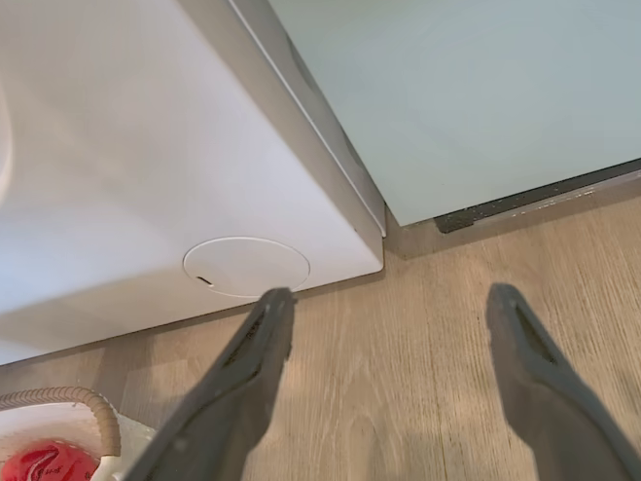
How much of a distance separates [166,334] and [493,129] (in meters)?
0.443

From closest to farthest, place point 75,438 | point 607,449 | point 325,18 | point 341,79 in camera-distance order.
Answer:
point 607,449, point 325,18, point 341,79, point 75,438

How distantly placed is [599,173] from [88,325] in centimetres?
54.2

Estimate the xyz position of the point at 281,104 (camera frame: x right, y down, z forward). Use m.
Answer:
(-0.024, -0.086, 0.304)

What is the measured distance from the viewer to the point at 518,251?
43.2cm

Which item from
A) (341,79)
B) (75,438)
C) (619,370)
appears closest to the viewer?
(341,79)

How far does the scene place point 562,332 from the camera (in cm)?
37.3

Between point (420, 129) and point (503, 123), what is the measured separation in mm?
56

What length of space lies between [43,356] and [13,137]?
0.441 metres

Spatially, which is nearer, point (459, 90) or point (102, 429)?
point (459, 90)

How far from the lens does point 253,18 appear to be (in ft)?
0.833

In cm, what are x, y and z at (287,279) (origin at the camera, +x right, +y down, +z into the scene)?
(-3.0, 3.9, 46.7)

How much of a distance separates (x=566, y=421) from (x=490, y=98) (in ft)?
0.842

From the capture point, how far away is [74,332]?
1.884 ft

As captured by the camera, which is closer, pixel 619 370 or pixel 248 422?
pixel 248 422

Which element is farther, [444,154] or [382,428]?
[382,428]

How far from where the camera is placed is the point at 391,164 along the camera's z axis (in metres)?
0.333

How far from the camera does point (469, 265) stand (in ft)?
1.472

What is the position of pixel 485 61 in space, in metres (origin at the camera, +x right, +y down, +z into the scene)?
(0.096, -0.103, 0.261)

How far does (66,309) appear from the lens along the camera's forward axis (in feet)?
1.712

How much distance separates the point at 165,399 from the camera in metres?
0.538

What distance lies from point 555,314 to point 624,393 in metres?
0.079

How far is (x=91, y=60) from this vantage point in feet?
0.853
